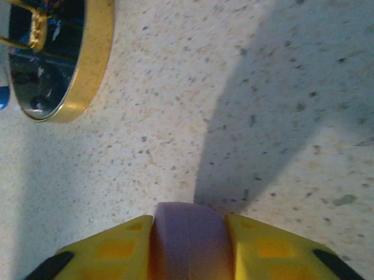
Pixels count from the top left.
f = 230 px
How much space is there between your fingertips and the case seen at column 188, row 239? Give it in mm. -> The gap is 16 millimeters.
